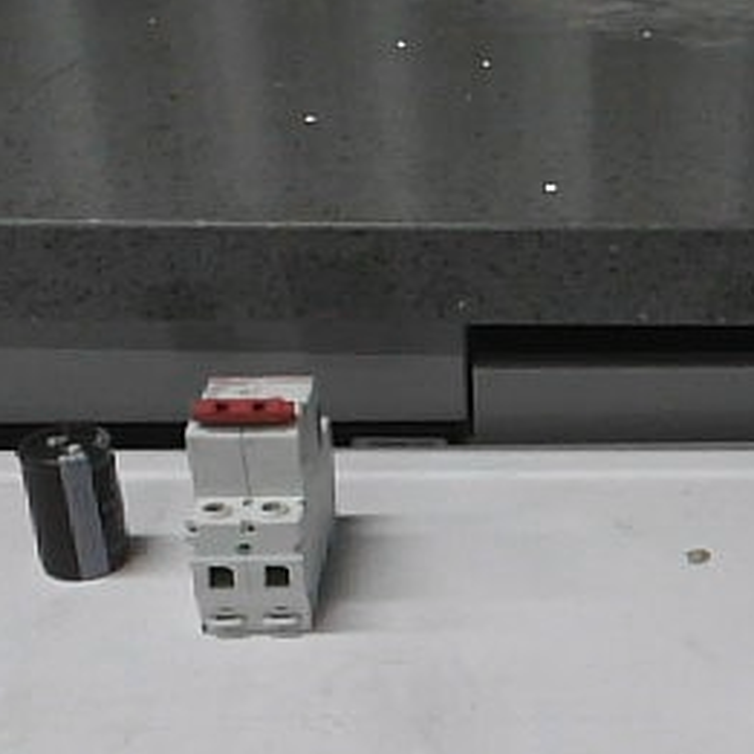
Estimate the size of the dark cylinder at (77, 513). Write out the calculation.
Physical span ≈ 5.3 cm
Opposite edges: (59, 424), (91, 577)
Span in the image = sqrt((91 - 59)^2 + (577 - 424)^2) = 156 px
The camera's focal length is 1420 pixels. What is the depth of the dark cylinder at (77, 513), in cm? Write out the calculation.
Depth = focal length * physical span / span in the image = 1420 * 5.3 / 156 = 48.2 cm
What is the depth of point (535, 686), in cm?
43.8
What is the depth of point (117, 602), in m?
0.48
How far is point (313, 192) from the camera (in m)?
0.56
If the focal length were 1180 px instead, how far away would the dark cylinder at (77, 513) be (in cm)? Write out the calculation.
Depth = focal length * physical span / span in the image = 1180 * 5.3 / 156 = 40.1 cm
